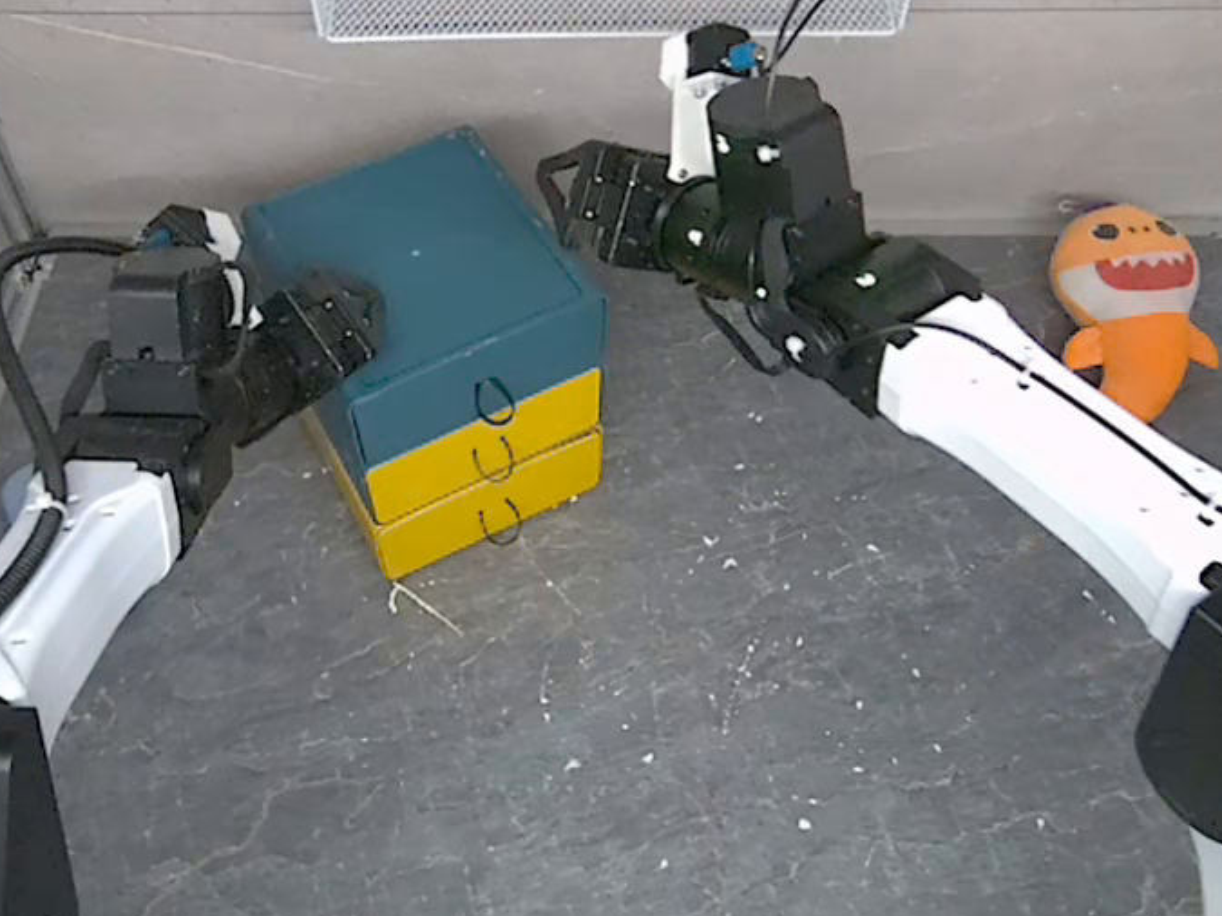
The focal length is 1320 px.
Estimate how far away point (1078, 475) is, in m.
0.562
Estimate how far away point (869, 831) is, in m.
0.878
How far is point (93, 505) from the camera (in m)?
0.600
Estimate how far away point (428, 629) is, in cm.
97.8
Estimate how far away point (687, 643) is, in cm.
96.6
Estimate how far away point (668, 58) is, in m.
0.780
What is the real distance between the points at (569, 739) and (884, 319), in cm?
43.3
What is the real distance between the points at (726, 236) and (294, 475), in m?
0.495
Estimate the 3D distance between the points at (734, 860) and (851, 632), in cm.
19.3
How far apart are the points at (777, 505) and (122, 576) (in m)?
0.585
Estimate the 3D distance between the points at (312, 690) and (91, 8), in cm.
58.2
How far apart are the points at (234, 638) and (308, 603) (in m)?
0.058
